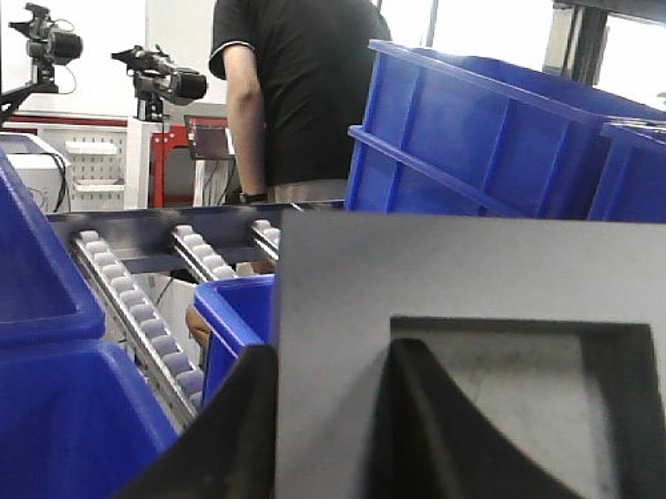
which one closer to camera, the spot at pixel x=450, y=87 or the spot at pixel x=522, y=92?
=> the spot at pixel x=522, y=92
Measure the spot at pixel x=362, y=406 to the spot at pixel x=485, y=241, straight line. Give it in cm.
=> about 3.8cm
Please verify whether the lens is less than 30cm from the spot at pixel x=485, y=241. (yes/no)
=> yes
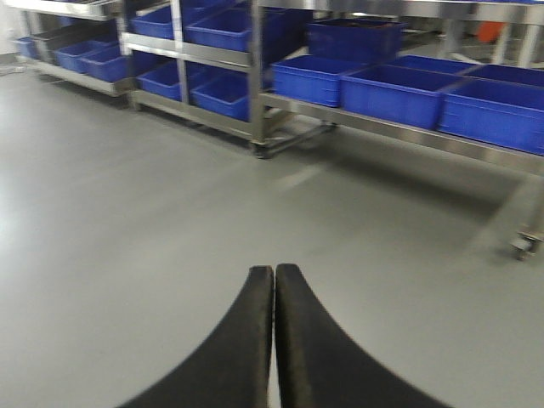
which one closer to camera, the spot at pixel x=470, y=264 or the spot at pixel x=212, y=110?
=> the spot at pixel x=470, y=264
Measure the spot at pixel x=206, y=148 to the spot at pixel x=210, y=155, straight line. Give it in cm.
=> about 12.6cm
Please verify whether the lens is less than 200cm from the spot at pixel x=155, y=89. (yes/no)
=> no
